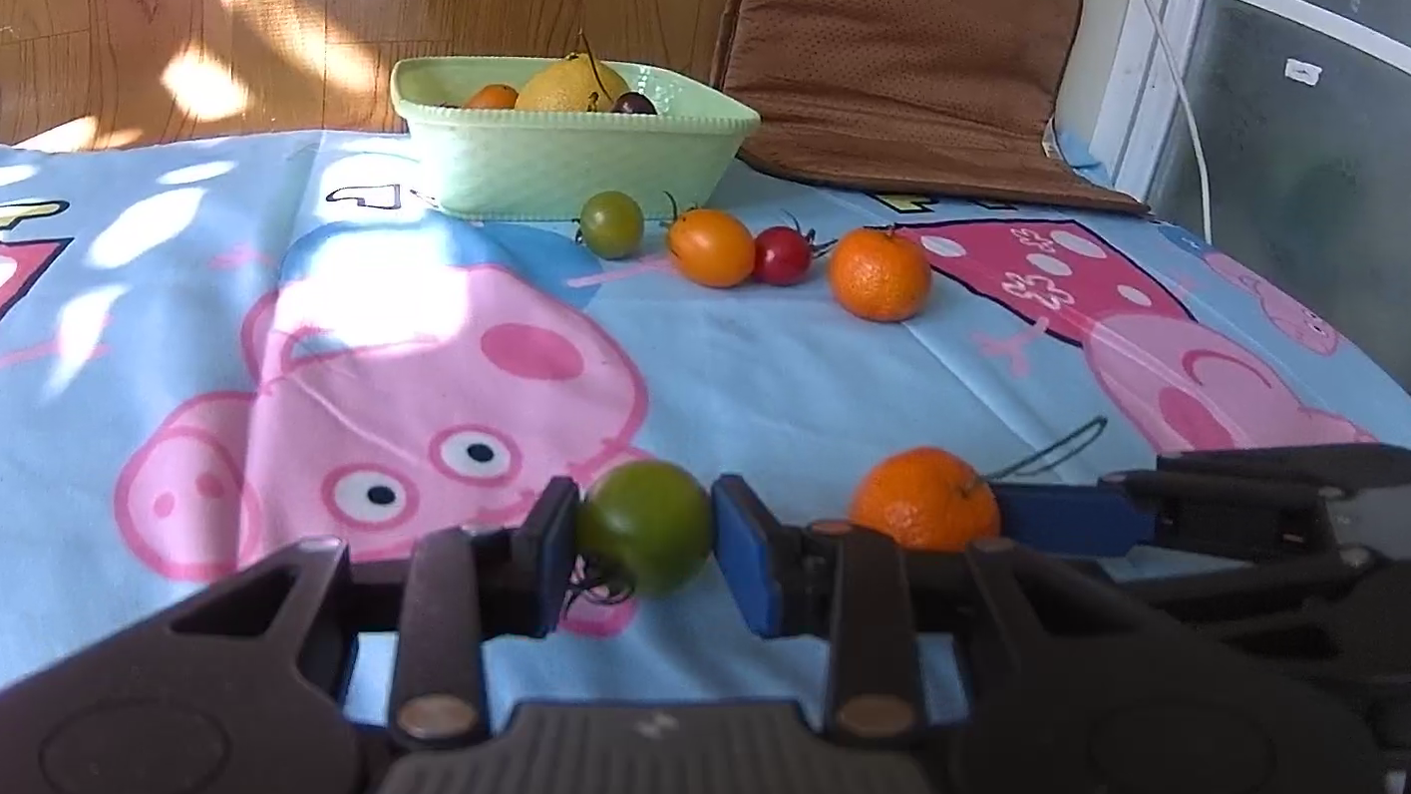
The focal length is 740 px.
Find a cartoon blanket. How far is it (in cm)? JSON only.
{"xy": [141, 335], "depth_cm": 20.9}
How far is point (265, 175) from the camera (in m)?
0.35
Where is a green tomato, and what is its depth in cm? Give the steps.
Pixel: (644, 525)
Edges: (596, 481), (703, 564)
Span in the image = sqrt((703 - 596)**2 + (564 - 481)**2) = 135 px
Physical span ~ 2.7 cm
Distance = focal length * physical span / span in the image = 740 * 2.7 / 135 = 14.8 cm
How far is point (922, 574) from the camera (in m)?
0.09
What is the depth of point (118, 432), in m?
0.17
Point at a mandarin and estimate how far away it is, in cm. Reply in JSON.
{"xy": [923, 500], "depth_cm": 16.3}
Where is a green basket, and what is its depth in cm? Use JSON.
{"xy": [574, 146], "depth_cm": 31.5}
